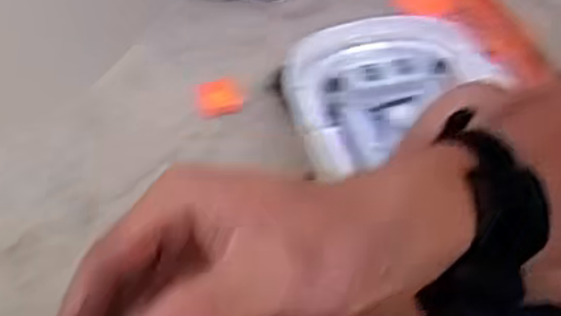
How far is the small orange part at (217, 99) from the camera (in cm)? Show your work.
Opposite edges: (195, 97), (244, 97)
True size ~ 6.6 cm
Size in pixels = 244 - 195 = 49 px
Focal length ~ 850 px
Distance from the camera = focal length * true size / size in pixels = 850 * 6.6 / 49 = 114.5 cm
